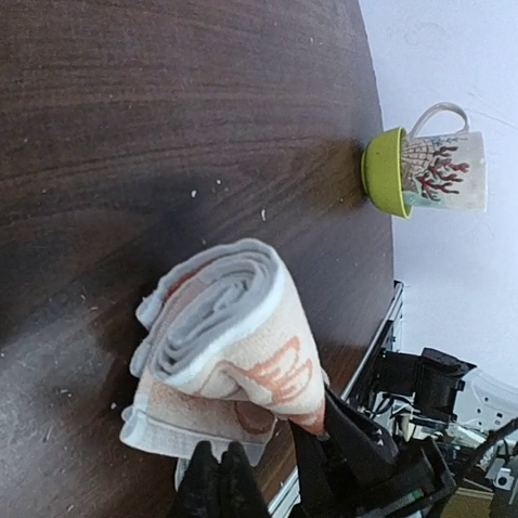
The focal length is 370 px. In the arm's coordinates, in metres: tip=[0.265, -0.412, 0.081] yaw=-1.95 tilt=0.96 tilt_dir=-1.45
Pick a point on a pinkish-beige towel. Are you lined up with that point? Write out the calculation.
Pinkish-beige towel: pixel (225, 361)
Where the gripper would land, going straight down: (83, 394)
Gap right in the picture ≈ 0.031 m
Gap up in the picture ≈ 0.018 m
Picture right, in the arm's axes = (cos(yaw), sin(yaw)) = (cos(-1.95), sin(-1.95)) = (-0.370, -0.929)
Picture up, in the arm's axes = (-sin(yaw), cos(yaw)) = (0.929, -0.370)
Move = gap right · picture right + gap up · picture up = 0.031 · (-0.370, -0.929) + 0.018 · (0.929, -0.370) = (0.005, -0.035) m
Target = tip + move = (0.265, -0.412) + (0.005, -0.035) = (0.270, -0.447) m
Length of the move = √(0.005² + (-0.035)²) = 0.035 m
Lined up (within 0.02 m)? 0.035 ≥ 0.02, so no
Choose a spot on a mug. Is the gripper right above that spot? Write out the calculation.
Mug: pixel (442, 166)
Where the gripper would land, going straight down: (83, 394)
Gap right in the picture ≈ 0.334 m
Gap up in the picture ≈ 0.157 m
Picture right, in the arm's axes = (cos(yaw), sin(yaw)) = (cos(-1.95), sin(-1.95)) = (-0.370, -0.929)
Picture up, in the arm's axes = (-sin(yaw), cos(yaw)) = (0.929, -0.370)
Move = gap right · picture right + gap up · picture up = 0.334 · (-0.370, -0.929) + 0.157 · (0.929, -0.370) = (0.022, -0.368) m
Target = tip + move = (0.265, -0.412) + (0.022, -0.368) = (0.287, -0.780) m
Length of the move = √(0.022² + (-0.368)²) = 0.369 m
Lined up (within 0.02 m)? 0.369 ≥ 0.02, so no
